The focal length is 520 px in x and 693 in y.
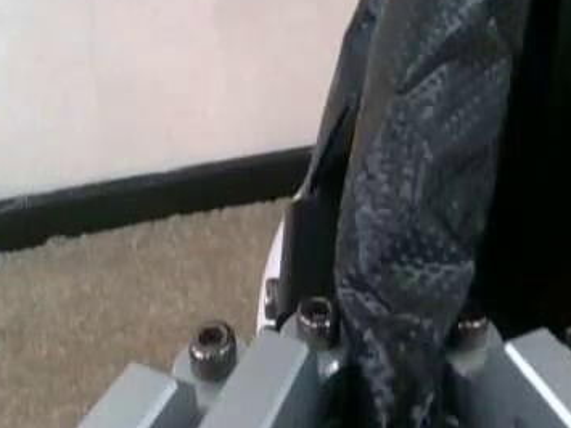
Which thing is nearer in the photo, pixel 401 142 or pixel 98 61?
pixel 401 142

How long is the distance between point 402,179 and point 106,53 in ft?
1.358

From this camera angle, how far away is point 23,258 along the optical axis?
53.4 centimetres

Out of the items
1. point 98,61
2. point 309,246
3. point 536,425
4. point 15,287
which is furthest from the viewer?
point 15,287

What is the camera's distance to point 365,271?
3.52 inches

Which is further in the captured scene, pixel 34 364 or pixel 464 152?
pixel 34 364

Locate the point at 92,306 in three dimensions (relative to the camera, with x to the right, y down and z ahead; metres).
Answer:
(-0.186, 0.067, 0.518)

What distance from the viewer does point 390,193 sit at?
0.088 metres

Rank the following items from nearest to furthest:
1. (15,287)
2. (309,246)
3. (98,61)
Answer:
(309,246) → (98,61) → (15,287)

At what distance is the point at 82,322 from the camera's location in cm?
50.8

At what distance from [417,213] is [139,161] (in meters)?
0.475

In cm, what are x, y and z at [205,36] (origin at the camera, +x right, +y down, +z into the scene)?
(-7.1, -12.0, 46.5)

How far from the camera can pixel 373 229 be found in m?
0.089

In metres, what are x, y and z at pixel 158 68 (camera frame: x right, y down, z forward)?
(-0.114, -0.099, 0.472)

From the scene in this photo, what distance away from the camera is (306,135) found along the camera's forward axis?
56.4 cm

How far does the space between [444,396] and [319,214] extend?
0.127ft

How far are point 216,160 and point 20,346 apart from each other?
22.5 cm

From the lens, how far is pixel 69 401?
1.547 ft

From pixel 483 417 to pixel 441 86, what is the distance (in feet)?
0.139

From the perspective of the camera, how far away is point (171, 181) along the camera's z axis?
549mm

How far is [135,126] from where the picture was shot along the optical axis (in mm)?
503

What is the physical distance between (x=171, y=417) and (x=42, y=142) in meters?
0.459

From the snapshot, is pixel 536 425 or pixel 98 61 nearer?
pixel 536 425
